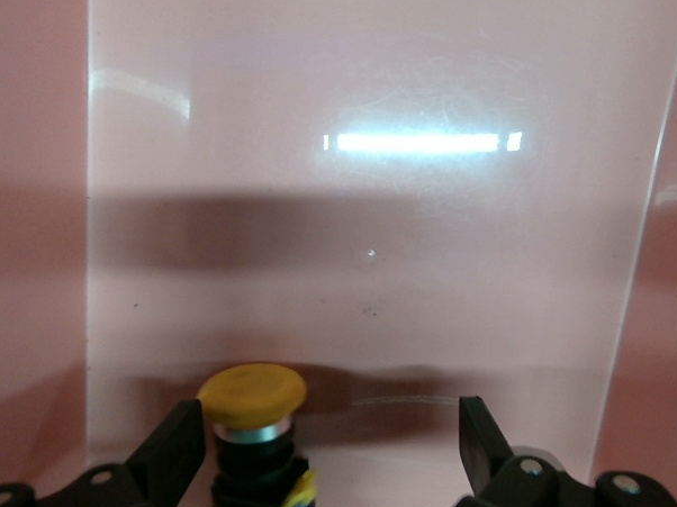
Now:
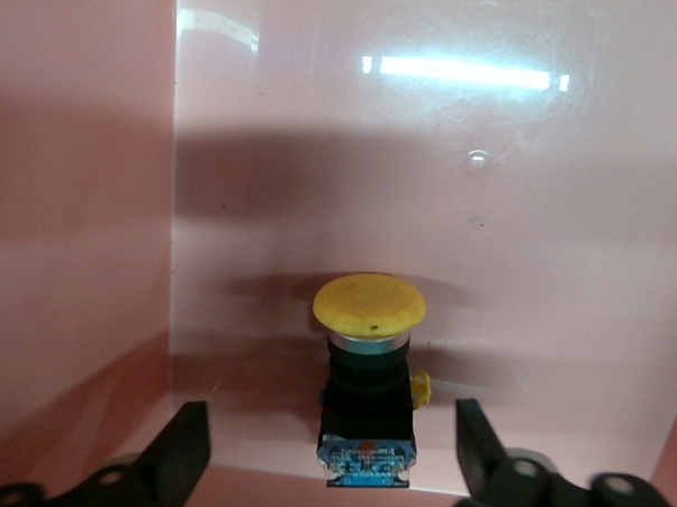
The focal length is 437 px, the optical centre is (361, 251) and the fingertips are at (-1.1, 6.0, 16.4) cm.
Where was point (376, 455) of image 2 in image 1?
out of view
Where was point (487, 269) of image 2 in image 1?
[379, 354]
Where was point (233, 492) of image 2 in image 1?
out of view
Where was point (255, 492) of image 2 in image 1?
out of view
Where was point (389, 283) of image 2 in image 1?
[275, 371]
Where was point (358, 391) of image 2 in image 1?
[244, 485]
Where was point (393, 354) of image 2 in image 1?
[276, 441]
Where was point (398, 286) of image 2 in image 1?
[282, 373]
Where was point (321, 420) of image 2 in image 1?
out of view
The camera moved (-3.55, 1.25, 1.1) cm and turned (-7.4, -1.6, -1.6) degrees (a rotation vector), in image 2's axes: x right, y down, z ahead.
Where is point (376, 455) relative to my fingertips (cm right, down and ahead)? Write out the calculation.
Match in image 1: out of view, so can't triangulate
Depth by eye ≈ 15.2 cm
Right of the camera = (x - centre x) * depth / focal length = (376 - 361) * 15.2 / 437 = 0.5 cm
Down from the camera = (y - centre y) * depth / focal length = (455 - 251) * 15.2 / 437 = 7.1 cm
Offset = (right, down, depth) - fingertips = (0.5, 7.1, 15.2) - (-1.1, 6.0, 16.4) = (1.6, 1.1, -1.2) cm
Is that point where the fingertips would close? maybe
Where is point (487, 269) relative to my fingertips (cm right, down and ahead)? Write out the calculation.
Match in image 1: (379, 354)
Lens distortion: small
Corrected for the turn = (379, 354) rotated by (7.4, 1.6, 1.6) degrees = (389, 297)
Disparity in x = 389 - 487 = -98 px
Pixels from centre = 389 - 361 = 28 px
Depth = (focal length * move right - pixels from centre * move ahead) / disparity = (437 * (-3.55) - 28 * 1.1) / (-98) = (-1551.35 - 30.8) / (-98) = -1582.15 / (-98) = 16.1 cm
Right of the camera = (x - centre x) * depth / focal length = (487 - 361) * 16.1 / 437 = 4.6 cm
Down from the camera = (y - centre y) * depth / focal length = (269 - 251) * 16.1 / 437 = 0.7 cm
Offset = (right, down, depth) - fingertips = (4.6, 0.7, 16.1) - (-1.1, 6.0, 16.4) = (5.7, -5.3, -0.3) cm
Is that point where the fingertips would close? no
